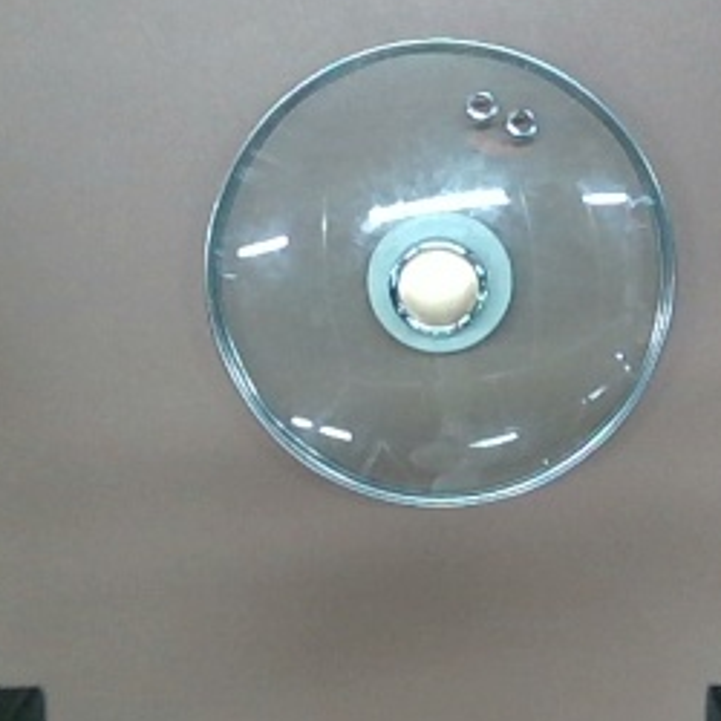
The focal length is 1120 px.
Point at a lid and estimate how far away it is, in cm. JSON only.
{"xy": [436, 255], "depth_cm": 55.0}
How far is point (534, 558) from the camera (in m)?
0.59
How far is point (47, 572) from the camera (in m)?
0.59
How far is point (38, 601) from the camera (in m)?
0.59
